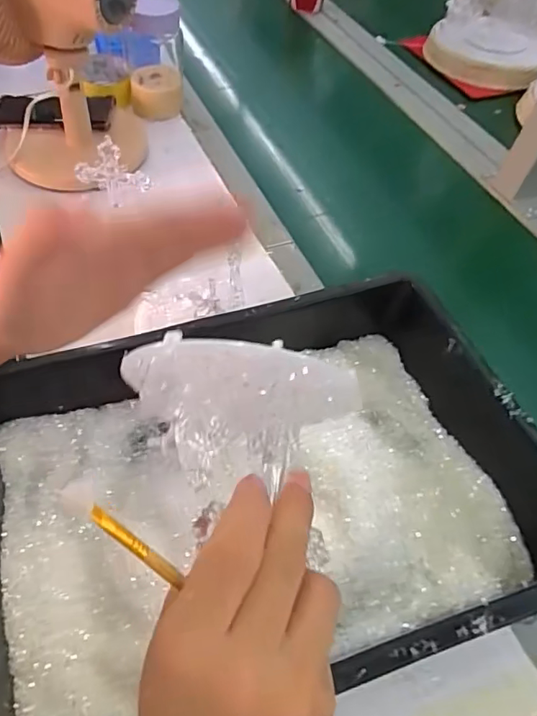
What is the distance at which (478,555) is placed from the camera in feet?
1.420

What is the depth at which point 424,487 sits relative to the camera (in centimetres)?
46.7

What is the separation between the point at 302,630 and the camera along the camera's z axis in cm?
22.4

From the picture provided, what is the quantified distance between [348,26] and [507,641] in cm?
106.4

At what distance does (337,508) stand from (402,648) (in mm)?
124

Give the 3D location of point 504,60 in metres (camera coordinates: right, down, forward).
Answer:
(0.391, -0.506, 0.929)

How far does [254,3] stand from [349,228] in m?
0.618

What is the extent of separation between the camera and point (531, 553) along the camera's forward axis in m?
0.448

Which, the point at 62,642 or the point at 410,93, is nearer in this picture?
the point at 62,642

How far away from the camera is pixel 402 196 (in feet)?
4.354

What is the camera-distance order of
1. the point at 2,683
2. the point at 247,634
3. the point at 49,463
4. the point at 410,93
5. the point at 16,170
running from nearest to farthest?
the point at 247,634 → the point at 2,683 → the point at 49,463 → the point at 16,170 → the point at 410,93

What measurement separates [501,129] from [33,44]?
2.392 ft

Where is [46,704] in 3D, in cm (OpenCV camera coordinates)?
(-14.0, 21.6, 32.5)

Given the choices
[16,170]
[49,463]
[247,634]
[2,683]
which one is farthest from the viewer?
[16,170]

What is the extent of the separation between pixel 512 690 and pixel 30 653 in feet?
1.087

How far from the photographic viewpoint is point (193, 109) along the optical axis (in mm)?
846

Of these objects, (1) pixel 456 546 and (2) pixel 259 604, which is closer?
(2) pixel 259 604

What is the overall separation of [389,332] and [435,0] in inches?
42.07

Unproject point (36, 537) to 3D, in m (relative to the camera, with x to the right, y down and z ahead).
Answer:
(-0.176, 0.134, 0.383)

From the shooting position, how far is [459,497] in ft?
1.510

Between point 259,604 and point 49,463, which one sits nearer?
point 259,604

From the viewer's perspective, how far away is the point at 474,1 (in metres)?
0.961

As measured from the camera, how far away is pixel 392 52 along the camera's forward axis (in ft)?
3.205
